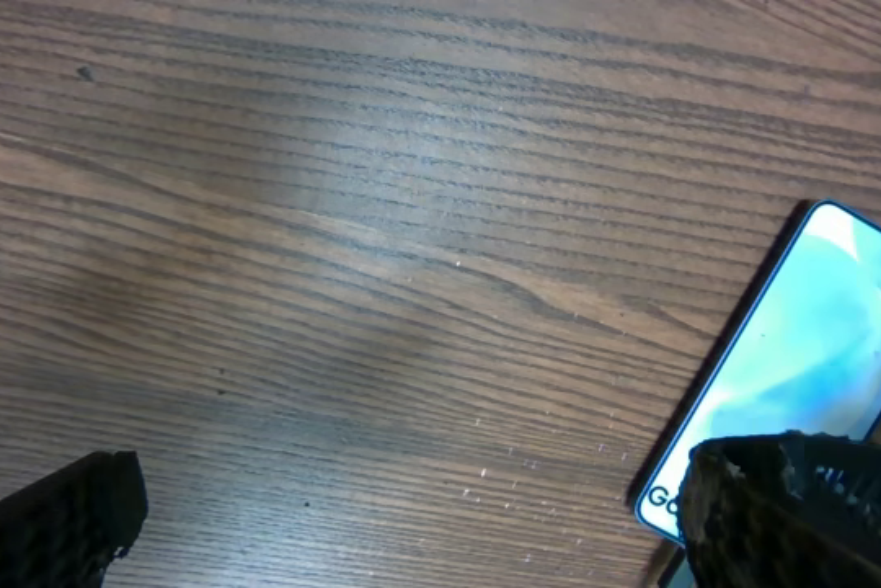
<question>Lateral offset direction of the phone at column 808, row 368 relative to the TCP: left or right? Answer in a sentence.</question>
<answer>To reach the phone at column 808, row 368, the hand has to go right.</answer>
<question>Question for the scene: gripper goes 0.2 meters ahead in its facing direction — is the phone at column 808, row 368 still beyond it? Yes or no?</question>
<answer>no</answer>
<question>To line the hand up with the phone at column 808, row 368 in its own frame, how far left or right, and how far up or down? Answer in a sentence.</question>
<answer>It's 0.186 meters to the right and 0.058 meters down in the gripper's frame.</answer>
